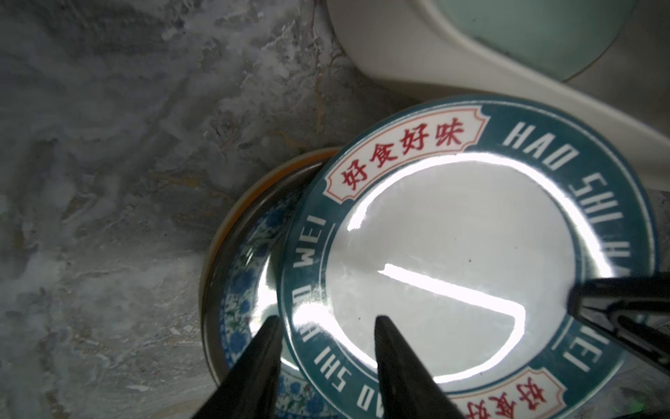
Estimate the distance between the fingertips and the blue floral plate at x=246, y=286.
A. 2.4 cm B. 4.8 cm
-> B.
